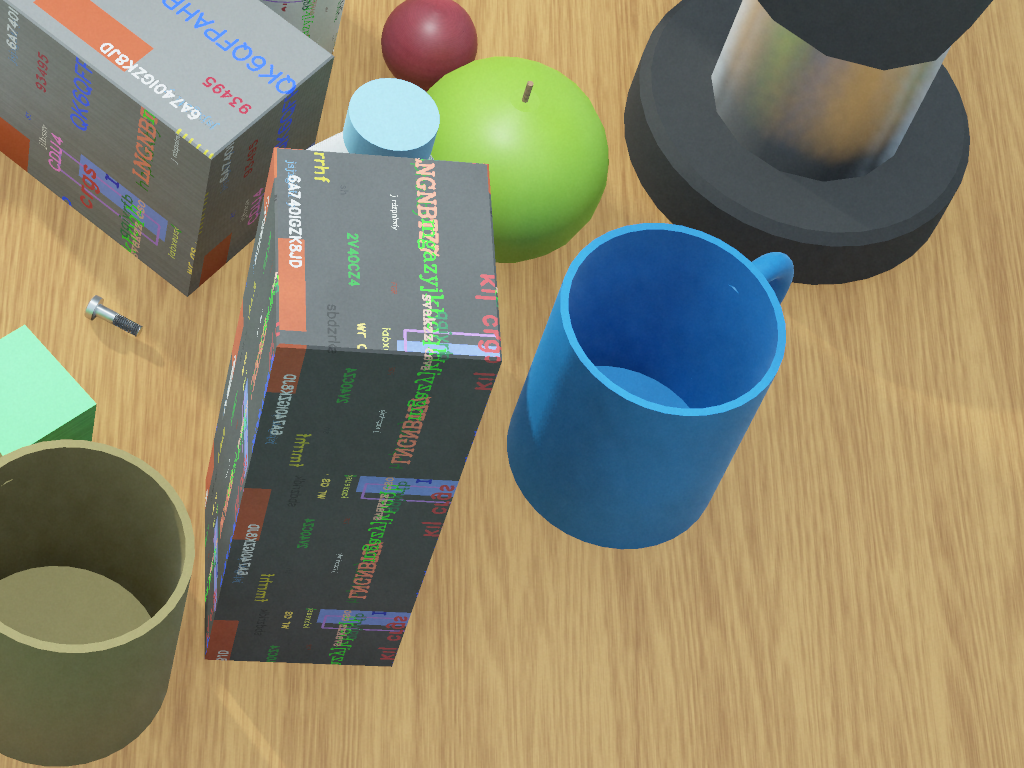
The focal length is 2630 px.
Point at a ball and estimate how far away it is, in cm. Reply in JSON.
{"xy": [428, 40], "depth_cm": 106.2}
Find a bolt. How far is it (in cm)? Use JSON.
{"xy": [110, 316], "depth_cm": 99.3}
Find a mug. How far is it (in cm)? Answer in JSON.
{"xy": [661, 349], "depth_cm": 101.6}
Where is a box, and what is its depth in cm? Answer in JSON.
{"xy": [347, 404], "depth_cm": 79.4}
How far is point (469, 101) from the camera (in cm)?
100.3
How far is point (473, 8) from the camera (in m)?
1.124
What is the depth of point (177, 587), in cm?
84.8
